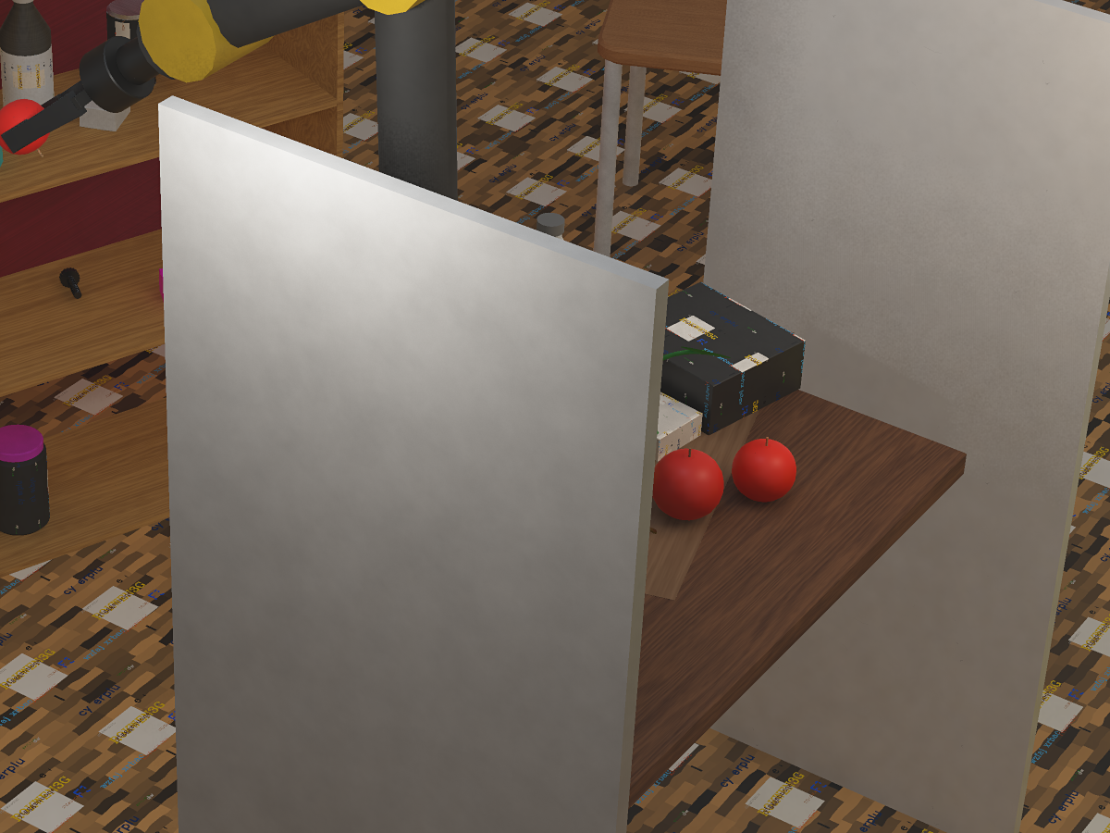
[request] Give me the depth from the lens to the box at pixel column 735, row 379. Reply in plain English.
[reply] Somewhere near 3.34 m.
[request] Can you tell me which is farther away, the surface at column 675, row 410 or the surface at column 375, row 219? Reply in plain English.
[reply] Probably the surface at column 675, row 410.
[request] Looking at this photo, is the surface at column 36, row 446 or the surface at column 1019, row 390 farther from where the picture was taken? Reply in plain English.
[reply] The surface at column 36, row 446 lies farther out.
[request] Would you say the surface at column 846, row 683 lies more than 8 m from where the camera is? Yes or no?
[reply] no
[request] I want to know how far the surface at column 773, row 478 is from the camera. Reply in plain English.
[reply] It's 3.22 m away.
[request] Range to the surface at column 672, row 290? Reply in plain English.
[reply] 5.17 m.
